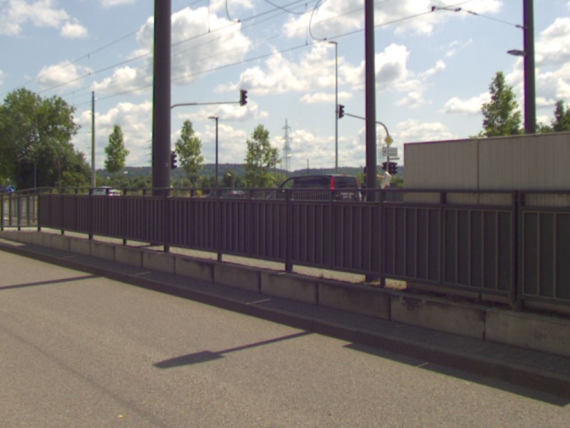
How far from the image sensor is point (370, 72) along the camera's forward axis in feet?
22.0

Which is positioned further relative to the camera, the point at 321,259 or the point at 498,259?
the point at 321,259

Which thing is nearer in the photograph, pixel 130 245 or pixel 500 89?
pixel 130 245

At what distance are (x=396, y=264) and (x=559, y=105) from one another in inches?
2634

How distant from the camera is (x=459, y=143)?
5.79 metres

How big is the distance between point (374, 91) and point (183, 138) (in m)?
59.9

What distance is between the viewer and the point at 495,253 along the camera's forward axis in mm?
5464

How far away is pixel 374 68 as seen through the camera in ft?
22.0

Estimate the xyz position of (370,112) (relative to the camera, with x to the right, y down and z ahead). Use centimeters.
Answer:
(88, -102, 669)

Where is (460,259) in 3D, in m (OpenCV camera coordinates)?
(1.52, 0.38, 5.73)

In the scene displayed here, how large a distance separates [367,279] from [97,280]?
4.89 metres

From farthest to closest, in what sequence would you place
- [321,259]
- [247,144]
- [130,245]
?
1. [247,144]
2. [130,245]
3. [321,259]

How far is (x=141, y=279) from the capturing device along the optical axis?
360 inches

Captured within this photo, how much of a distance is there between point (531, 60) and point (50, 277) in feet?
46.4

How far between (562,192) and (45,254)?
10.2 metres

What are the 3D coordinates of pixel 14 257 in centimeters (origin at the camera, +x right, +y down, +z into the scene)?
(-573, 88, 1326)

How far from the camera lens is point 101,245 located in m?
11.3

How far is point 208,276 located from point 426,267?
3435 millimetres

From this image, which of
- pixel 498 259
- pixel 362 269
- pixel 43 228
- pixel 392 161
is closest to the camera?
pixel 498 259

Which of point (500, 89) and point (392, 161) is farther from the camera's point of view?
point (392, 161)

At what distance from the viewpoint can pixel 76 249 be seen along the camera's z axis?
11.9m

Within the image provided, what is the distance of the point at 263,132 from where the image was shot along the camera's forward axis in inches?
2273

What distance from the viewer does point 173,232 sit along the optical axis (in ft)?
31.2
